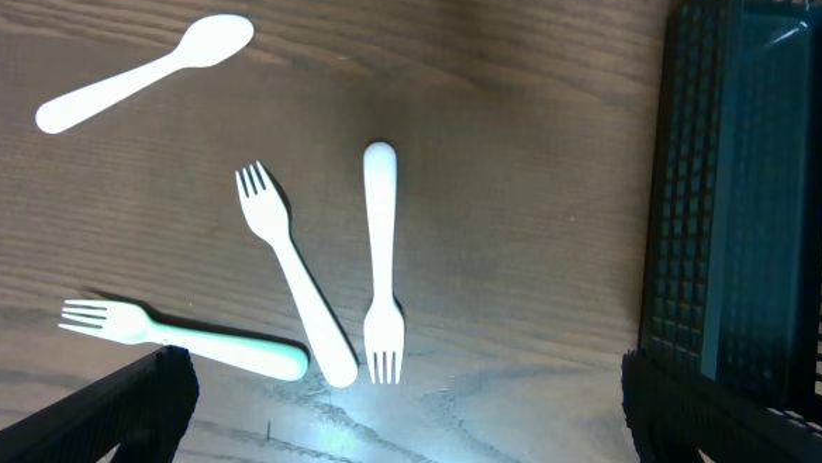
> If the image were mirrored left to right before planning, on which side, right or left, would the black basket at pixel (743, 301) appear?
left
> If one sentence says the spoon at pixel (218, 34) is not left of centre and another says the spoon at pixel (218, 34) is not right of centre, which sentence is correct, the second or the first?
the second
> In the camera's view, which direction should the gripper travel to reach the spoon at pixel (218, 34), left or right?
left
